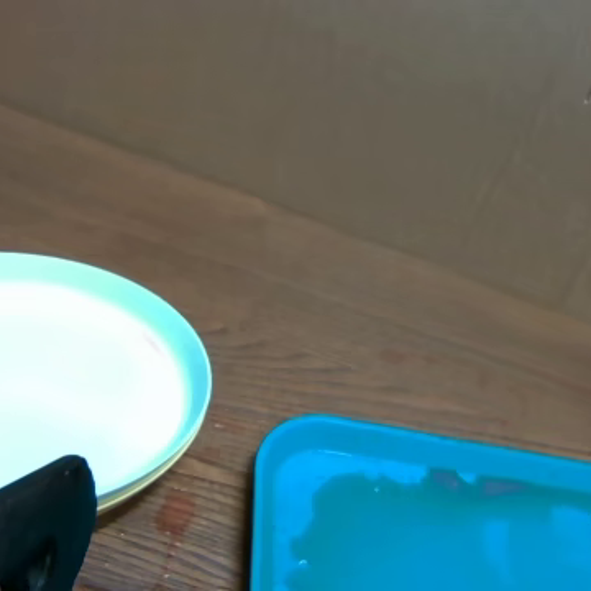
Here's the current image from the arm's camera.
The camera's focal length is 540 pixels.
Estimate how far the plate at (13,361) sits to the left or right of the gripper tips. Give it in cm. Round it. 19 left
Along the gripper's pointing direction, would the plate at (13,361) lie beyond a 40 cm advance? No
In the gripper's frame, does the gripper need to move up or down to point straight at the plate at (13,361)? down
